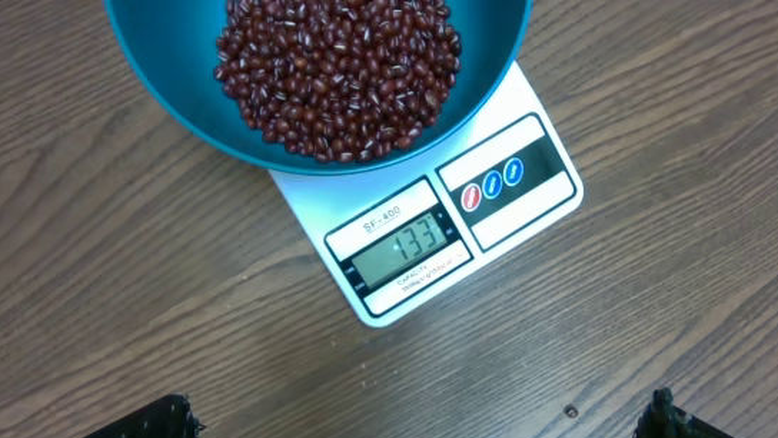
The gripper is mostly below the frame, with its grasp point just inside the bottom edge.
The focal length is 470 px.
For the fingers to point right at the bean-filled bowl at <325, 86>, the wrist-cam view says move up.
Measured along the approach axis, the fingertips are short of the bean-filled bowl at <325, 86> by 16.2 cm.
The gripper is lined up with the blue bowl at <169, 29> once it moves 11.4 cm to the left and 7.4 cm up.
The side offset from the fingertips to the bean-filled bowl at <325, 86> works out to 4.6 cm to the left.
In the gripper's forward direction, the gap from the tips to the blue bowl at <169, 29> measures 15.9 cm.
The distance between the lens and the display at <419, 238> is 26.5 cm.
